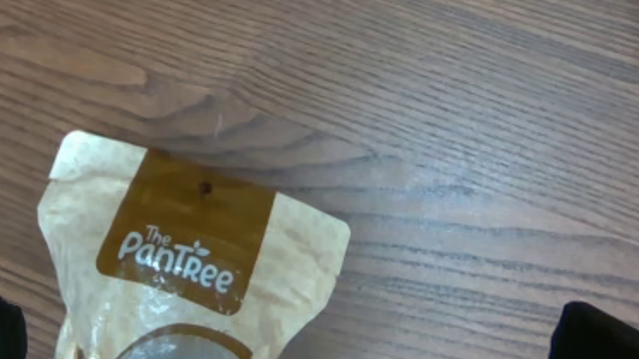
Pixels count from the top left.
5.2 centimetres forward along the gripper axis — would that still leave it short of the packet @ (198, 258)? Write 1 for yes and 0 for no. 1
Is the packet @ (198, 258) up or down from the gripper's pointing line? Down
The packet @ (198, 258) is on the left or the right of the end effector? Left
